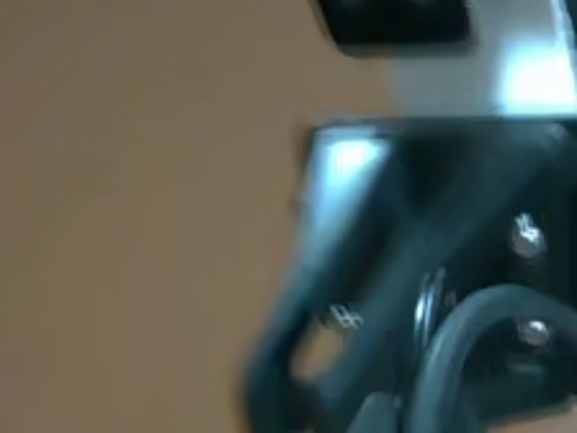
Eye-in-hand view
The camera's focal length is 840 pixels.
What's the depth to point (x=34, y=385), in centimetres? 94.2
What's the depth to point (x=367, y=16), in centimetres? 20.3
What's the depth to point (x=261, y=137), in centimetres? 85.9
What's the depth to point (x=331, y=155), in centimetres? 19.4
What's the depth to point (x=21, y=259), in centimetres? 90.2
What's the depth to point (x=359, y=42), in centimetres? 20.6
